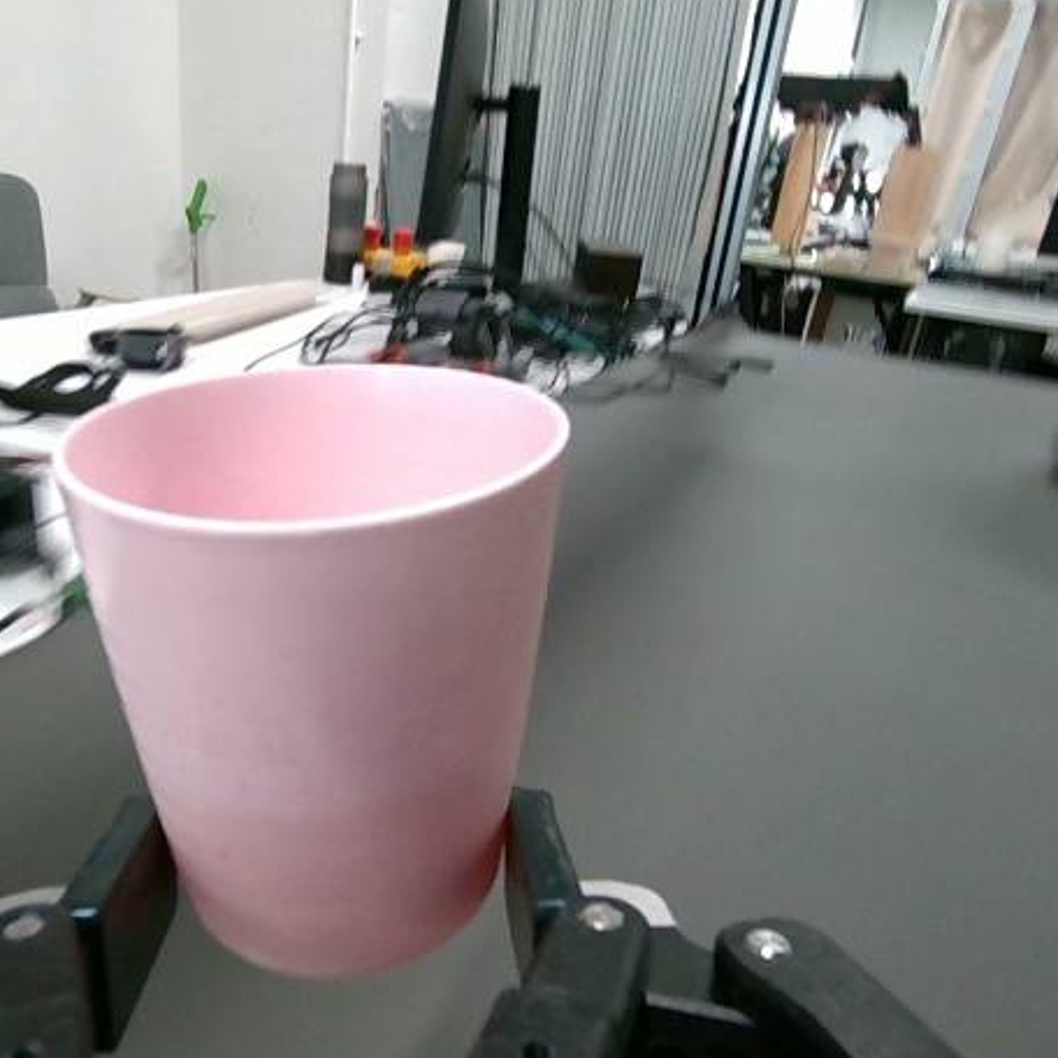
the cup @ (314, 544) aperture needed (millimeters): 53
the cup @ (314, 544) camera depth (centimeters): 9
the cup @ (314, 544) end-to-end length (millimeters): 92
